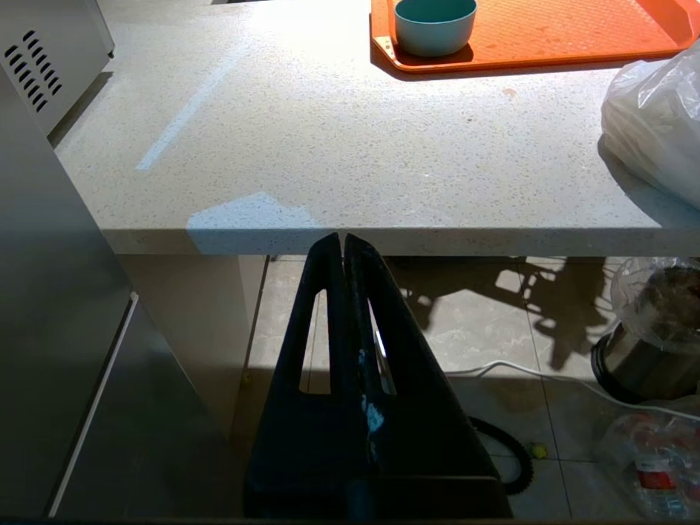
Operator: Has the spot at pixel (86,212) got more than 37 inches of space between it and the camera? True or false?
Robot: False
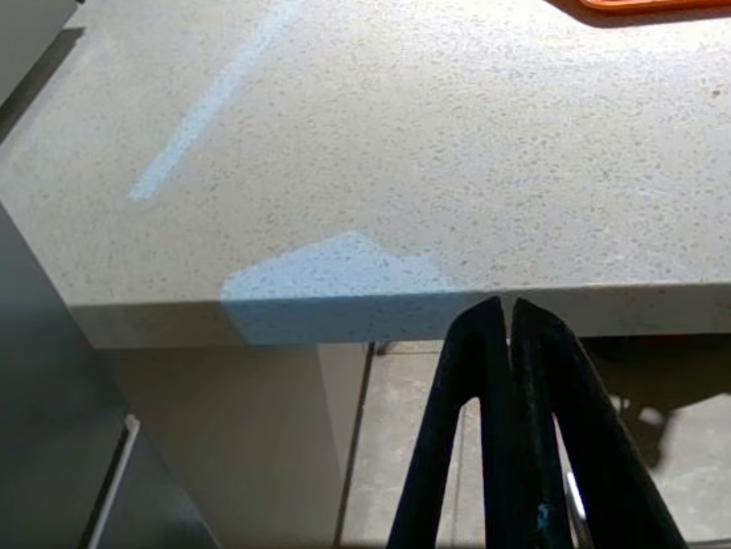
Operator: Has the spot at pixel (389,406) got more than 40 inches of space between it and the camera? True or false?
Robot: True
